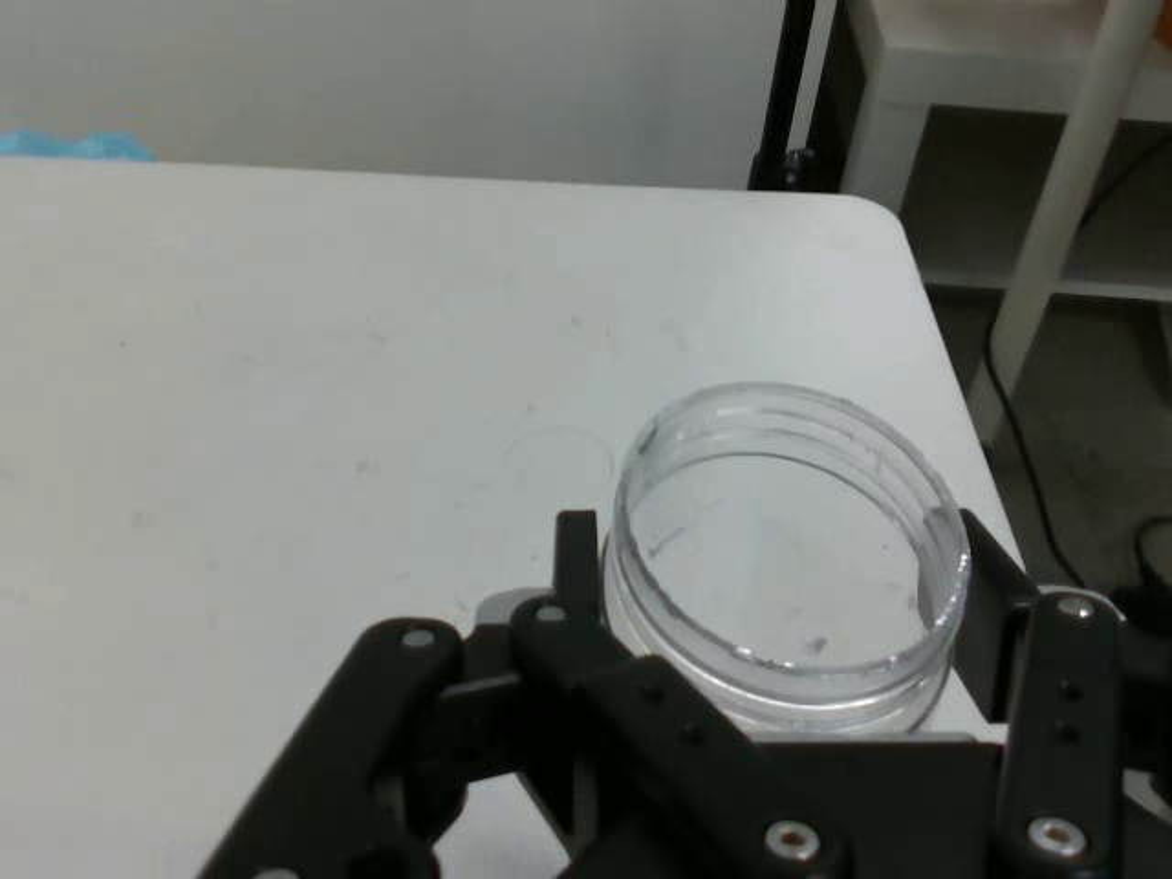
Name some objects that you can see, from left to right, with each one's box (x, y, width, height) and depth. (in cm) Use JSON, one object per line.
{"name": "blue plastic bag", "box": [0, 130, 154, 31], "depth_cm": 73.5}
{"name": "black metal pole", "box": [747, 0, 68, 190], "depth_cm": 76.6}
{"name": "white shelf", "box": [903, 110, 269, 192], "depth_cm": 125.7}

